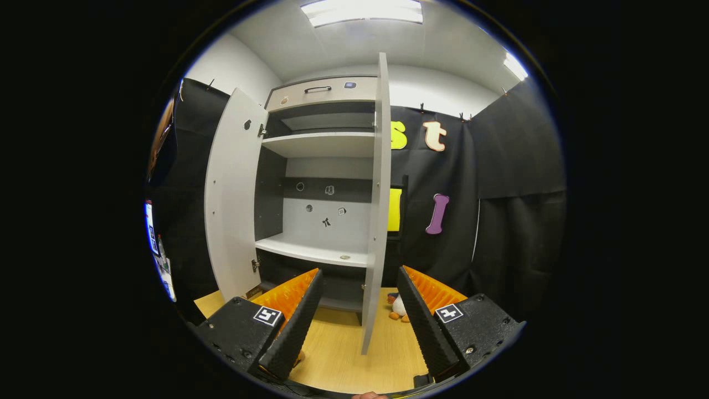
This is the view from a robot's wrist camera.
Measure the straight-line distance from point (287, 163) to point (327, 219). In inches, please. Roughly 17.2 in.
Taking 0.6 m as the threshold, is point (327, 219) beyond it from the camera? yes
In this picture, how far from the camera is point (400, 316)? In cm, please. Depth: 54.4 cm.
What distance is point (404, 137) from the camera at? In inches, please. It's about 37.4 in away.
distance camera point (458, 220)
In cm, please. 94.8 cm from the camera.
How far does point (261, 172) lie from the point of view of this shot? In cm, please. 64.8 cm, roughly.
